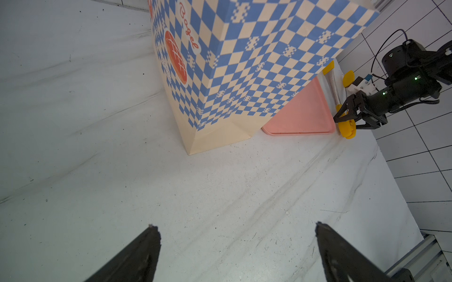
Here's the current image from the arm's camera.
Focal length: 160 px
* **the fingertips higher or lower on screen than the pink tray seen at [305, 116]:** lower
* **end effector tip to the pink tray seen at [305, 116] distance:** 45 centimeters
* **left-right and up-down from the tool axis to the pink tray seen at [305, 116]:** right: 22 centimeters, then down: 6 centimeters
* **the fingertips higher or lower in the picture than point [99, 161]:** lower
